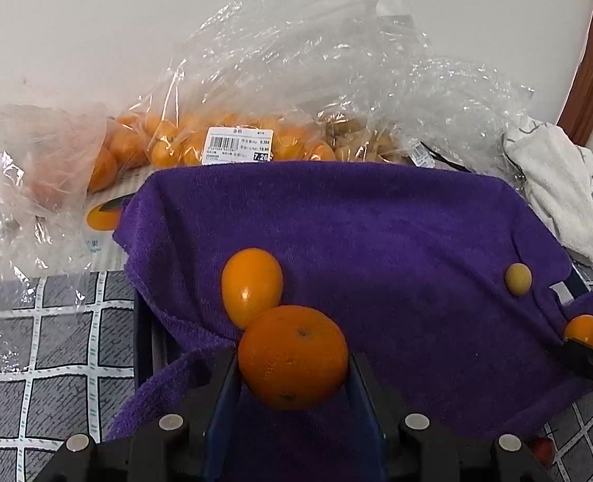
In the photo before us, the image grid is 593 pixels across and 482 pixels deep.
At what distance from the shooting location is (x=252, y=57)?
0.890ft

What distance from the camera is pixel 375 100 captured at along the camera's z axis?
12.13 inches

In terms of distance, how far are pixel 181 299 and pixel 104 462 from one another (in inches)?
3.92

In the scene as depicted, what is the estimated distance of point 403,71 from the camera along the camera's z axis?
1.017 feet

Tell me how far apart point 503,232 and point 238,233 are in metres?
0.245

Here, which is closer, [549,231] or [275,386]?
[275,386]

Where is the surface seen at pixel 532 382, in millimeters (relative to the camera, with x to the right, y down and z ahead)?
(157, 87, 153)

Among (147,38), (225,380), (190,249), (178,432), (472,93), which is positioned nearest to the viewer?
(178,432)

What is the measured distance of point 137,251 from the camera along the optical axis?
0.477ft

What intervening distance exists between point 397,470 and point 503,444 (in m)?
0.030

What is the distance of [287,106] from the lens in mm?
300

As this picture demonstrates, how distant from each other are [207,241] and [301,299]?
0.070 m

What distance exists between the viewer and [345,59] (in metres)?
0.301

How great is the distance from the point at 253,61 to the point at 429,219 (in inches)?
8.59

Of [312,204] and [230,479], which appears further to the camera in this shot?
[312,204]

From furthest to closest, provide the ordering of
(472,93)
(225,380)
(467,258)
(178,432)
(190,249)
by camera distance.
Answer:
(472,93)
(467,258)
(190,249)
(225,380)
(178,432)

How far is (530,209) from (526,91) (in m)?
0.148

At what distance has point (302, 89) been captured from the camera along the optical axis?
0.300 metres

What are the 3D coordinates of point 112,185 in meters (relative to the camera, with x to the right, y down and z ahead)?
(-0.162, -0.053, 0.247)

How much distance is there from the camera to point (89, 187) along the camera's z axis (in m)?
0.226

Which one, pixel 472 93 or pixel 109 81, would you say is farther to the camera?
pixel 472 93

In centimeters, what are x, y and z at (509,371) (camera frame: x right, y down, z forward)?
(13.8, 7.9, 15.9)

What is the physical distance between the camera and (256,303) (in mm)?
148
